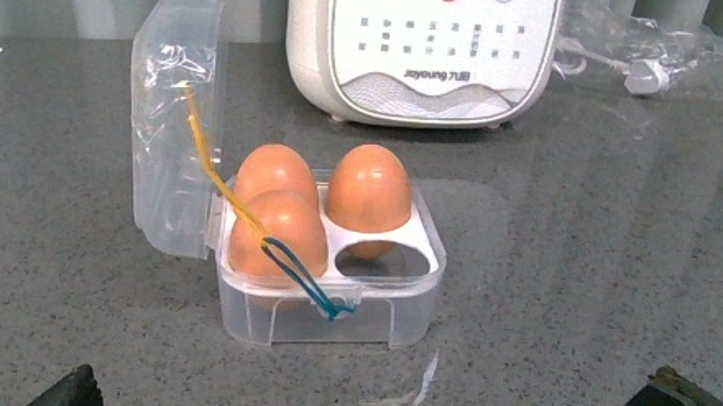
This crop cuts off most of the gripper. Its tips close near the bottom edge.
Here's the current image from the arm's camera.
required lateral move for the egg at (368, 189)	Right.
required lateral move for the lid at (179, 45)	Left.
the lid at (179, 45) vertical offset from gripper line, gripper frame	Up 2cm.
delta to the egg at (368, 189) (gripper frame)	Right 2cm, then down 6cm, then forward 21cm.
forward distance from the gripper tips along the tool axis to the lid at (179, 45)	15cm.
